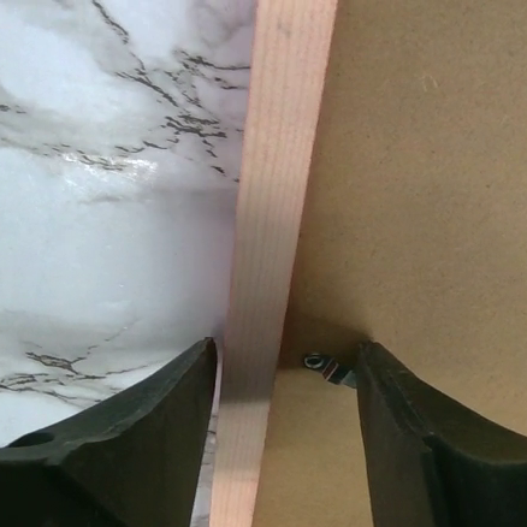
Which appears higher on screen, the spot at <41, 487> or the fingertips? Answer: The fingertips.
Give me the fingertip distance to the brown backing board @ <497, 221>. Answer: Approx. 7.4 cm.
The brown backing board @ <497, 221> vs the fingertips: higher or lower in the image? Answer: Higher.
